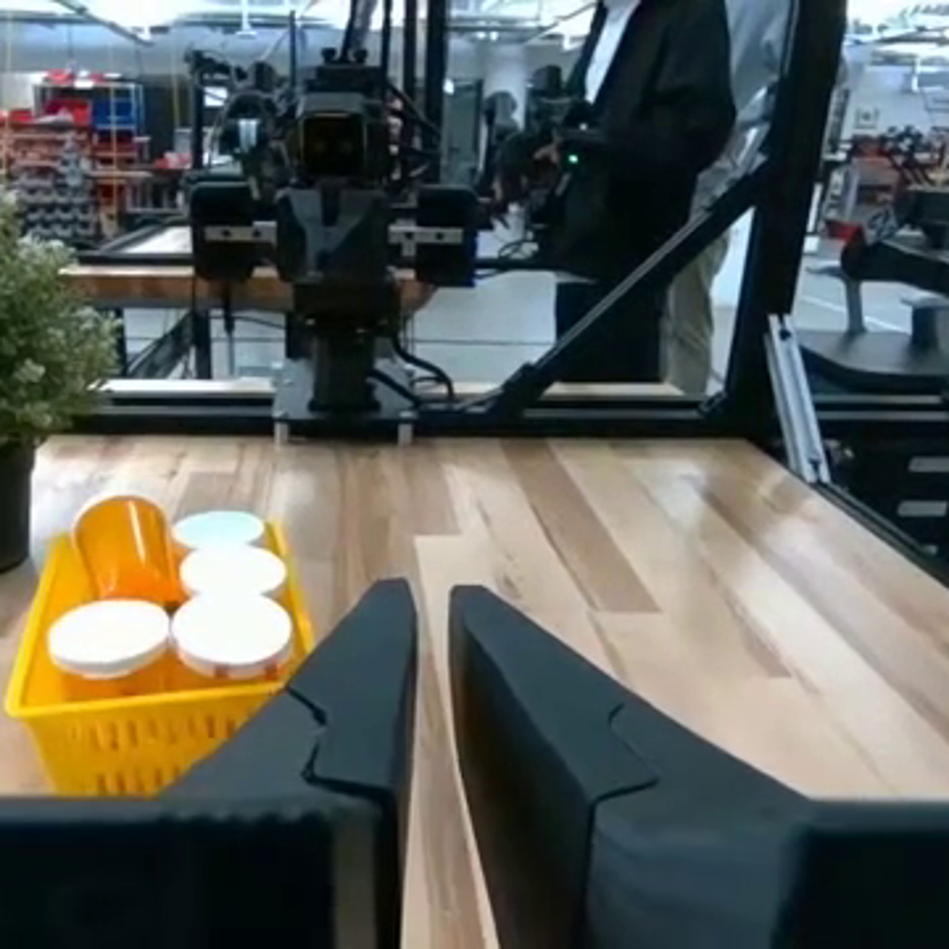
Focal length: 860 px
- the white cap at (106, 641) real width: 4 cm.
- camera depth of the yellow basket: 31 cm.
